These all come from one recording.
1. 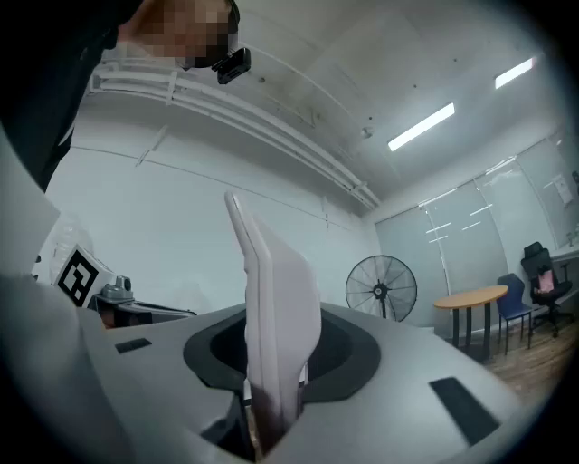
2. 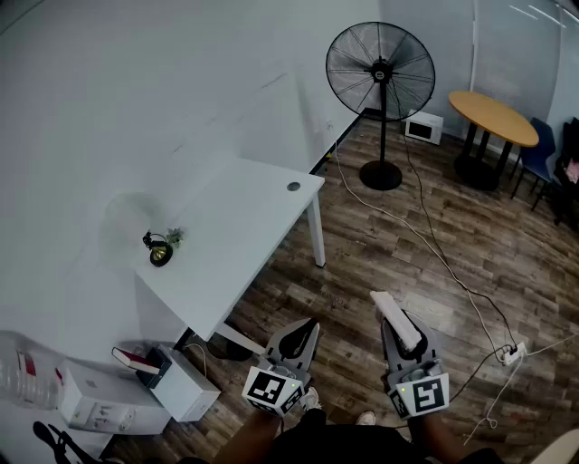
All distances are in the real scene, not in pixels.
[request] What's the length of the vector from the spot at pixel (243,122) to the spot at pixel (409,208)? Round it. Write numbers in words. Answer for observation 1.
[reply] Three hundred ten centimetres
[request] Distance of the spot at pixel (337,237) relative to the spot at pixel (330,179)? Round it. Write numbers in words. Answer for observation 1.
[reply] Ninety-four centimetres
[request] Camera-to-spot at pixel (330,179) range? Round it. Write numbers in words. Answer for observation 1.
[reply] Two hundred two centimetres
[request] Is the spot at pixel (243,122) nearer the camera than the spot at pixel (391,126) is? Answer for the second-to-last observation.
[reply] Yes
